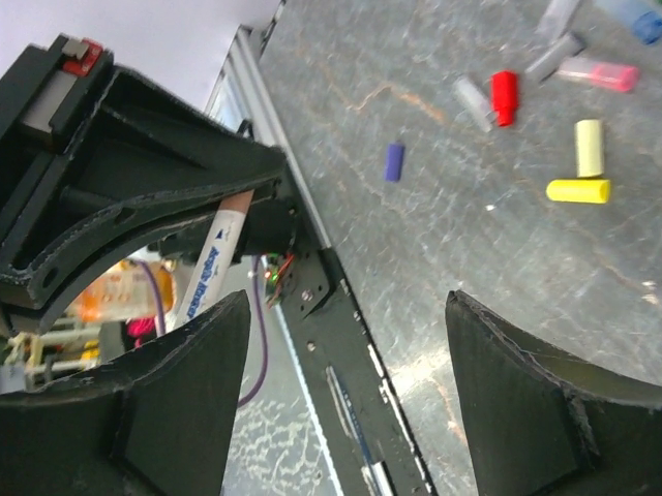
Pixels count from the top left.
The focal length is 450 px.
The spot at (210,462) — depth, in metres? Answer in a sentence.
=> The camera sees the spot at (210,462) at a depth of 0.108 m.
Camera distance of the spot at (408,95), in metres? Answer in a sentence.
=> The photo places the spot at (408,95) at a depth of 0.362 m.
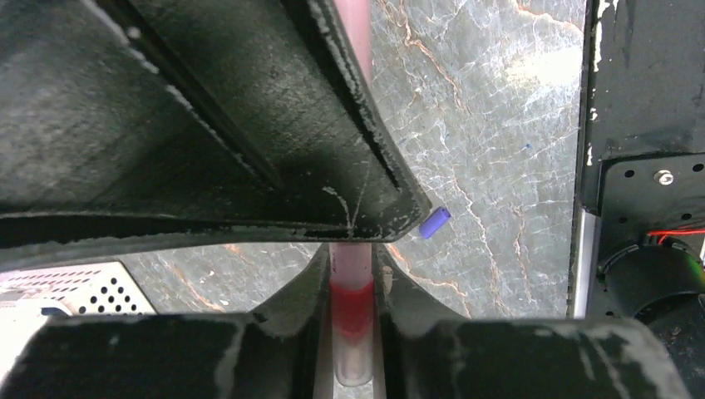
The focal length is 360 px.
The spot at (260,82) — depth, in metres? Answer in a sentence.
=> The camera sees the spot at (260,82) at a depth of 0.061 m.
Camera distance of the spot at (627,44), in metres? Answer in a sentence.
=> The photo places the spot at (627,44) at a depth of 0.226 m.
